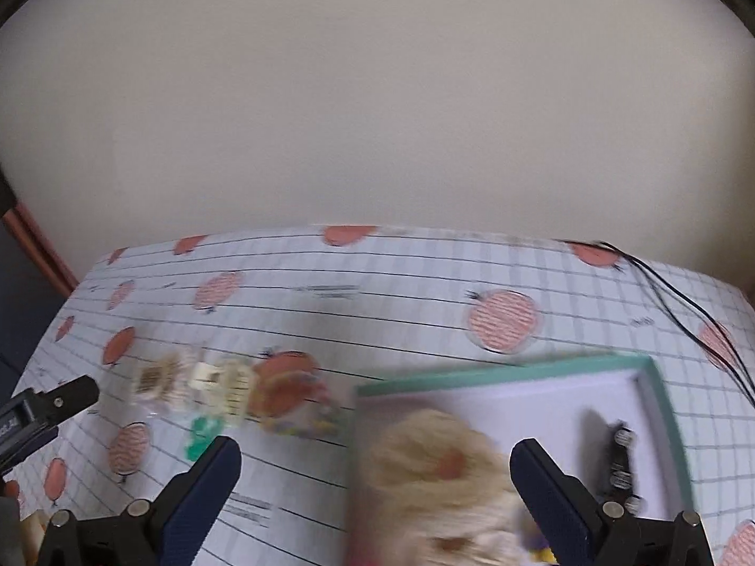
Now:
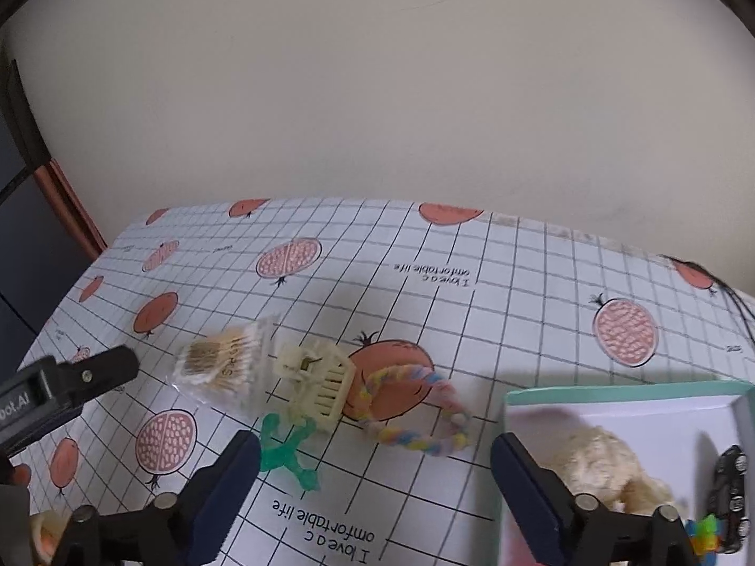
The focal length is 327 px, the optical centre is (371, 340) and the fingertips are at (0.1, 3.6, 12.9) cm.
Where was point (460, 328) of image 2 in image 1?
[343, 336]
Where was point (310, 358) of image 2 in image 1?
[216, 372]
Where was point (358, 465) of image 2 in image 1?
[257, 450]
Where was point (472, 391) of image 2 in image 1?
[344, 387]
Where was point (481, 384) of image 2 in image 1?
[353, 381]
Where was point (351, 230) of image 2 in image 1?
[266, 259]
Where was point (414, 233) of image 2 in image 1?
[316, 256]
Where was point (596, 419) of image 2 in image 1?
[453, 403]
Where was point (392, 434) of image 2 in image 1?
[281, 426]
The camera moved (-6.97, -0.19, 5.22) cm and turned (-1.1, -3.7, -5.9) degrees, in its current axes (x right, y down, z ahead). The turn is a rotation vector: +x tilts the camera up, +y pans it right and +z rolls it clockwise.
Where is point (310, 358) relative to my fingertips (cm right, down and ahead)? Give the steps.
Same point in image 1: (216, 372)
Lens distortion: too large to triangulate
Estimated depth ≈ 20.5 cm
Right of the camera = (x - centre x) · depth / focal length = (310 - 371) · 20.5 / 327 = -3.8 cm
Down from the camera = (y - centre y) · depth / focal length = (358 - 340) · 20.5 / 327 = 1.1 cm
Offset = (right, down, depth) - fingertips = (-3.8, 1.1, 20.5) - (0.1, 3.6, 12.9) = (-3.9, -2.5, 7.6) cm
Between the fingers? no
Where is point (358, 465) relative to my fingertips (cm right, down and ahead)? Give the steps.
Same point in image 1: (257, 450)
Lens distortion: too large to triangulate
Estimated depth ≈ 17.7 cm
Right of the camera ≈ -0.7 cm
Down from the camera ≈ 7.1 cm
Offset = (right, down, depth) - fingertips = (-0.7, 7.1, 17.7) - (0.1, 3.6, 12.9) = (-0.8, 3.5, 4.8) cm
Between the fingers? no
